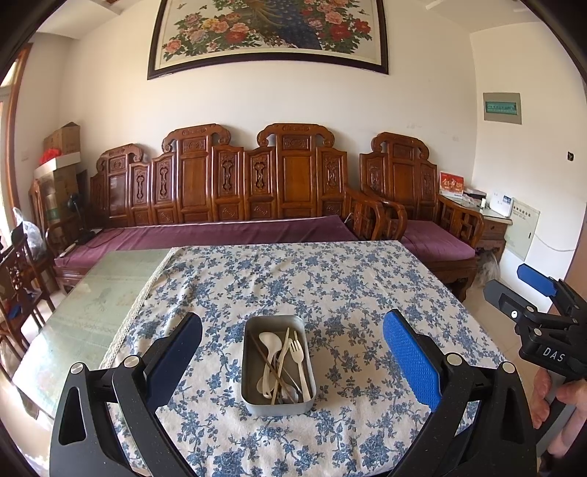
Checking: how far is the tangled utensils at pixel (280,361) from my camera right now (m)? Just the number.
0.41
Between the point at (269,153) and the tin at pixel (253,367), which is nearer the lens?
tin at pixel (253,367)
Depth reading at the point at (235,105) (m)? Just the number.
1.29
How far off is the point at (218,102) from whoever took this picture (m)? Just the number.
1.26
does the point at (263,148) sit closer to the lens than the point at (459,245) does
(Y/N)
N
